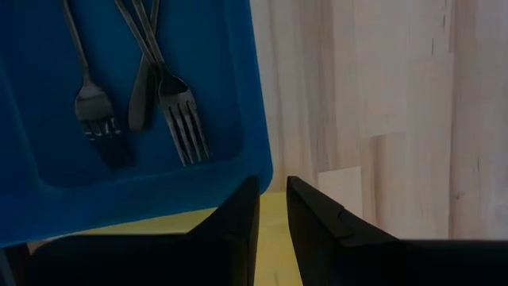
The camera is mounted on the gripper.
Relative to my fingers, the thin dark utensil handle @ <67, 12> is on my left.
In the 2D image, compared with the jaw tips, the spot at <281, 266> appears lower.
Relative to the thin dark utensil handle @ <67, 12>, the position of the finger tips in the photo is lower.
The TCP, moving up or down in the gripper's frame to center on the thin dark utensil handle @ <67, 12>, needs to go 0.083 m up.
